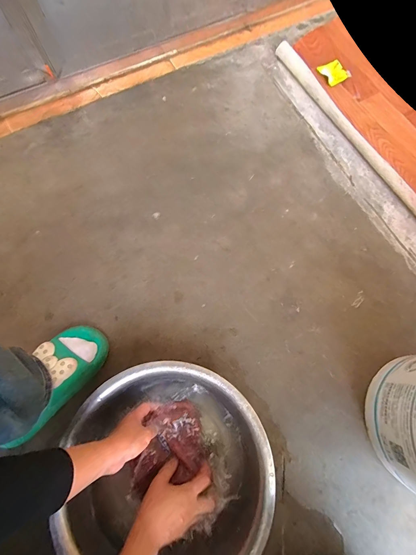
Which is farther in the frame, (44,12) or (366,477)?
(44,12)

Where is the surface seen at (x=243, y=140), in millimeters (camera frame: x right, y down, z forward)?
(99, -382, 750)

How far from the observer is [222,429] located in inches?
20.76

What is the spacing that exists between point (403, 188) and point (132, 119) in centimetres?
74.3

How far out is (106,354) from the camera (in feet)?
1.846

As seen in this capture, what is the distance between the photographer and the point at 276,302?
611 millimetres

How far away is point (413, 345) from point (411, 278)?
0.155 meters

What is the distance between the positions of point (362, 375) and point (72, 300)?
25.94 inches

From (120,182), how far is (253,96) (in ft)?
1.531

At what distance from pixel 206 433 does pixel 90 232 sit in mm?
517

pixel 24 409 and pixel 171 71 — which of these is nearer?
pixel 24 409

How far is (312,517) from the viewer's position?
503mm

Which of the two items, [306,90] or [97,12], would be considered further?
[306,90]

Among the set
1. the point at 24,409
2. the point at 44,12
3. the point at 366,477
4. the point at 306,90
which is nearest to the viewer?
the point at 24,409

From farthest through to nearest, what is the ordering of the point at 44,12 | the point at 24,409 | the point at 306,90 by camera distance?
the point at 306,90 > the point at 44,12 > the point at 24,409

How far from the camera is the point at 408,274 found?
0.630 meters

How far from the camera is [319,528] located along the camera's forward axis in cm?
49.6

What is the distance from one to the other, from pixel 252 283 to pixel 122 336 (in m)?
0.312

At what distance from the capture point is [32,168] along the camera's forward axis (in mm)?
717

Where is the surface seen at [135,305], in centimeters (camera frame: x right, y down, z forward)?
(-16.4, 6.4, 60.8)

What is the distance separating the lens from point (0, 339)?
0.596m

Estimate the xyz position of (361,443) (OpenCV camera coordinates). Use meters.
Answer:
(0.303, 0.328, 0.532)

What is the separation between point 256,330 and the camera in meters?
0.594
